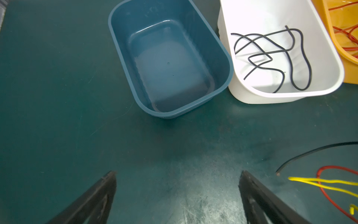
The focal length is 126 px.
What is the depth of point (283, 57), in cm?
27.0
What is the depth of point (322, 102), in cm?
24.2
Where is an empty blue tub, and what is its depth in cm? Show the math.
Pixel: (123, 58)
Opposite edges: (123, 69), (215, 33)
Size in pixels = sqrt((215 - 123)^2 + (69 - 33)^2) = 99 px
Actual size: about 16.6 cm
Depth = focal length * actual size / size in pixels = 126 * 16.6 / 99 = 21.1 cm
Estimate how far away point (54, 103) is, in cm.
26.5
